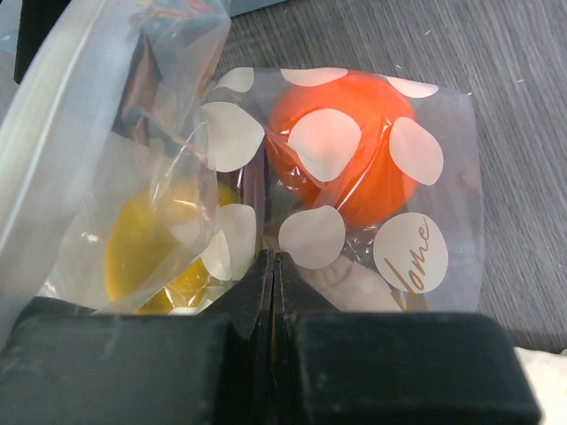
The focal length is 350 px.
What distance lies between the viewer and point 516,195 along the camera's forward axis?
195 mm

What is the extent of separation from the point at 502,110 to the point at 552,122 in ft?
0.09

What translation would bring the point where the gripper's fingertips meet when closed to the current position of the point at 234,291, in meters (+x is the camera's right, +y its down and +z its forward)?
(-0.010, 0.003, -0.052)

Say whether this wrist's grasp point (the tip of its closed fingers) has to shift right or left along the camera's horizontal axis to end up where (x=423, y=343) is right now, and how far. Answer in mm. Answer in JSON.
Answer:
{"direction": "right", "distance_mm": 16}

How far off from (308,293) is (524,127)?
0.18 meters

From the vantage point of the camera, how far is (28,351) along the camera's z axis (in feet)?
0.11

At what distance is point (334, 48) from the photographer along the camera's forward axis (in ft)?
0.69

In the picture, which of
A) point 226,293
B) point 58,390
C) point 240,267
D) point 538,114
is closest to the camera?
point 58,390

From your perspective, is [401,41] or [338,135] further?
[401,41]

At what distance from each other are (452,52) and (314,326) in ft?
0.71

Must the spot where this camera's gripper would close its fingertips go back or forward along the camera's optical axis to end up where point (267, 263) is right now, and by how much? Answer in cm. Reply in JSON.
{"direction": "back", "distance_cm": 2.4}

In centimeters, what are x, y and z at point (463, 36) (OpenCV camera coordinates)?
(10.6, -10.3, 19.6)

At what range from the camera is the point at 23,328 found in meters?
0.04

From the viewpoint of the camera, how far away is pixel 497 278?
198 mm

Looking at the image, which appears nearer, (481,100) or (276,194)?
(276,194)

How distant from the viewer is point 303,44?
21.2cm

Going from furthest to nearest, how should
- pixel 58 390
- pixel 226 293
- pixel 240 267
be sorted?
pixel 240 267 > pixel 226 293 > pixel 58 390

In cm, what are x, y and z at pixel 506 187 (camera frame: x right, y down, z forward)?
(12.9, -1.7, 19.5)

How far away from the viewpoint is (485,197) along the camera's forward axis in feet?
0.65

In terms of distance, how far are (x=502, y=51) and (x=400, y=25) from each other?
0.06m

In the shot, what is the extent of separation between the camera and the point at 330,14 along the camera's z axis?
0.21 meters

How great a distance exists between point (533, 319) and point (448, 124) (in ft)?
0.40

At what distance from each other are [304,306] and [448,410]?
0.190 feet

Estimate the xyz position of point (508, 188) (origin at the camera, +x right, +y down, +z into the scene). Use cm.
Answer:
(13.0, -1.6, 19.5)

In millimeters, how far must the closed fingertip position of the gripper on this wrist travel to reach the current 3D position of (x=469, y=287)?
123

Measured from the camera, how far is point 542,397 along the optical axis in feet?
0.60

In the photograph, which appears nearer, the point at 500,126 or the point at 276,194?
the point at 276,194
